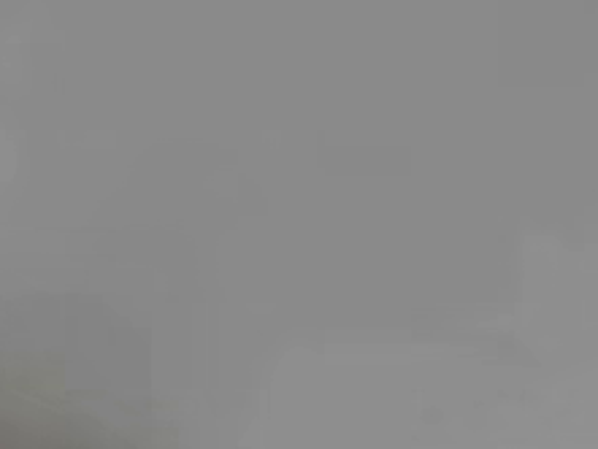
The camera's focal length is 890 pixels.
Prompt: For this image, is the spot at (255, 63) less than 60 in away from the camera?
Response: yes

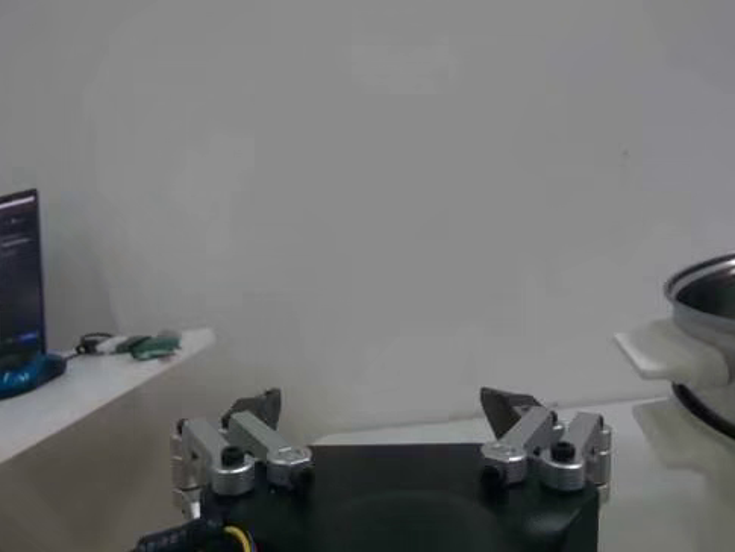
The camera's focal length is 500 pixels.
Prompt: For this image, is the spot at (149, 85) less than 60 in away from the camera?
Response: yes

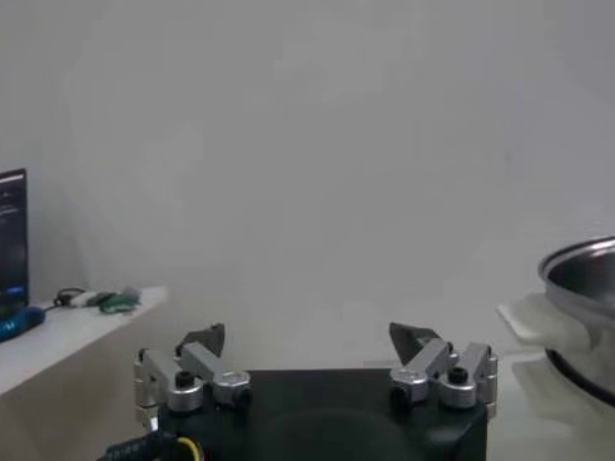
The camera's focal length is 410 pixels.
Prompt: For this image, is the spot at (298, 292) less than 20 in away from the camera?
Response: no

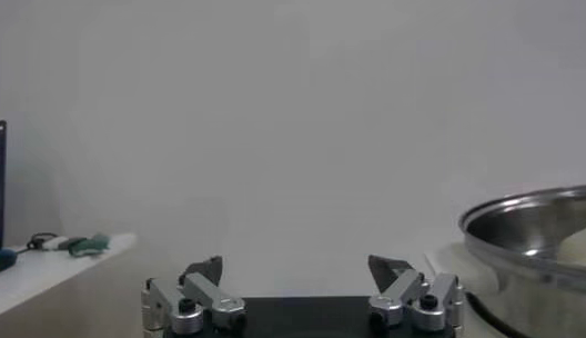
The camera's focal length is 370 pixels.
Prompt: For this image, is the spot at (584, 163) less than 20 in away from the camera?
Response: no

